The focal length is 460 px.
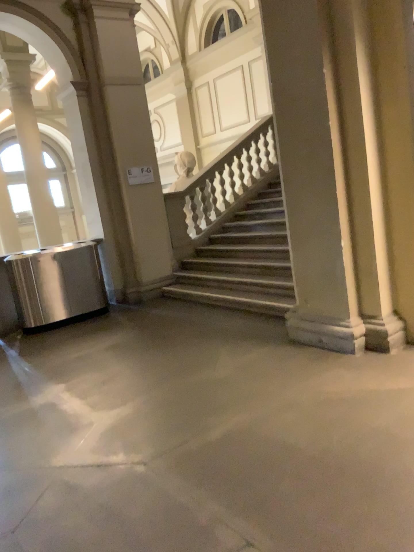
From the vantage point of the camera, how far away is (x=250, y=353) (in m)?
4.00

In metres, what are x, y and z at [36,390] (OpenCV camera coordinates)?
(-1.43, 0.97, 3.87)

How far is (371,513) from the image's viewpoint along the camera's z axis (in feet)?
6.34

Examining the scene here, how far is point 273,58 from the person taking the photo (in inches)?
146

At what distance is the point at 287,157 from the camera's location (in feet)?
12.5

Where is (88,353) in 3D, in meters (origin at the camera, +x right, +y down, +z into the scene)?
(-1.20, 0.79, 4.62)

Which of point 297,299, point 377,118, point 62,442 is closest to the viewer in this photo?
point 62,442

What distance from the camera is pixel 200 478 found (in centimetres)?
233

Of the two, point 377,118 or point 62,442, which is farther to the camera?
point 377,118

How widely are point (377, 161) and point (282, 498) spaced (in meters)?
2.54

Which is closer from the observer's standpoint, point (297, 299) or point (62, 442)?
point (62, 442)

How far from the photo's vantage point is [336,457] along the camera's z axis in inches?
92.4

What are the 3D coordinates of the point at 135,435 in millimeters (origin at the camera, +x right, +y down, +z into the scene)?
(-449, 1005, 2881)

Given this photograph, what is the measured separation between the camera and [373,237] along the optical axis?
3.56m

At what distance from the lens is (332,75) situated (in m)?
3.44

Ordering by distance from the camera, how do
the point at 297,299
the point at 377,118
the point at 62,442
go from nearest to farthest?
1. the point at 62,442
2. the point at 377,118
3. the point at 297,299

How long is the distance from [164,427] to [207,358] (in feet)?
3.84

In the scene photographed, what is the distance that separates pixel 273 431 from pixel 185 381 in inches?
42.3

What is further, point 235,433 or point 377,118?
point 377,118

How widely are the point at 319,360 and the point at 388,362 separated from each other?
51 cm

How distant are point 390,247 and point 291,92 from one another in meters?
1.45

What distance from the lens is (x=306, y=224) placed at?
12.6ft

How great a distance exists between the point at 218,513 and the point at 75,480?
2.85 ft
